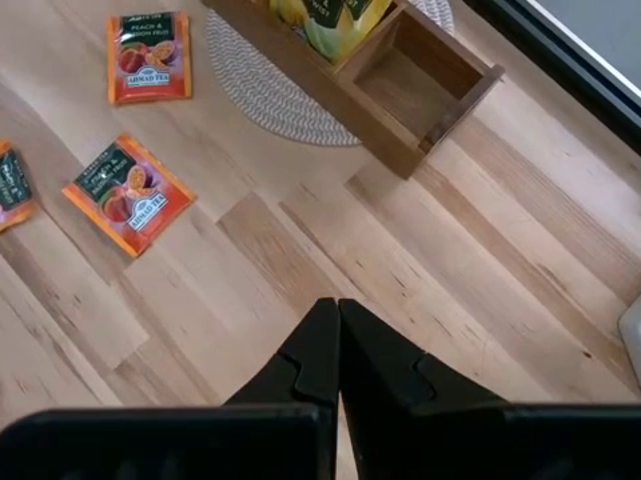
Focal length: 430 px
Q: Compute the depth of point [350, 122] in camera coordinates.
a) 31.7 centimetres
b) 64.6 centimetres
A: a
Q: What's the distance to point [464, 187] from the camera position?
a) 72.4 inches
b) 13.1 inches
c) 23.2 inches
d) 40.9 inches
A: b
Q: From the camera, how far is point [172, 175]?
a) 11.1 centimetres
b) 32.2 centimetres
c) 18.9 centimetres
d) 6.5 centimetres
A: b
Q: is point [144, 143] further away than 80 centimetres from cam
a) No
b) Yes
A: a
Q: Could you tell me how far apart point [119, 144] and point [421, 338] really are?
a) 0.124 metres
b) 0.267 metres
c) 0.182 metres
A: b
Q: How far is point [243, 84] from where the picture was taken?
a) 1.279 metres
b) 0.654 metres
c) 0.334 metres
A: c
